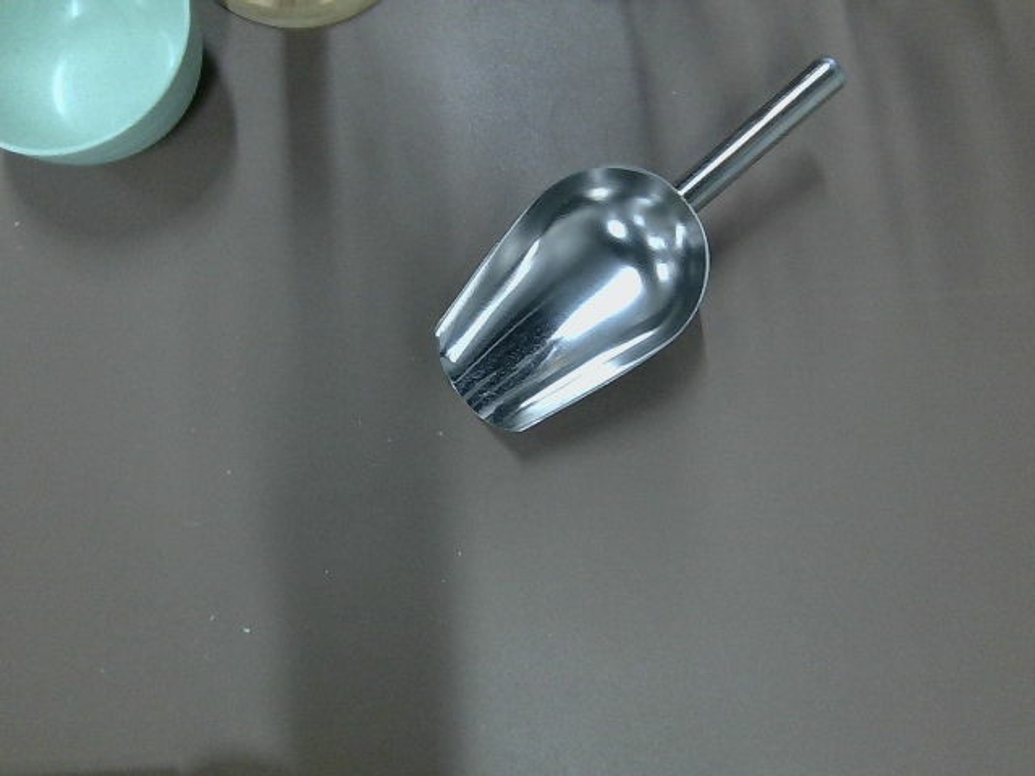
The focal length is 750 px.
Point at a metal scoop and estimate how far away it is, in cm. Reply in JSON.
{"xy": [591, 283], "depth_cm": 36.8}
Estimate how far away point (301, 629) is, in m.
0.39
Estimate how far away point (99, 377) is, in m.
0.41
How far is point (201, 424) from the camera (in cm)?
40.1
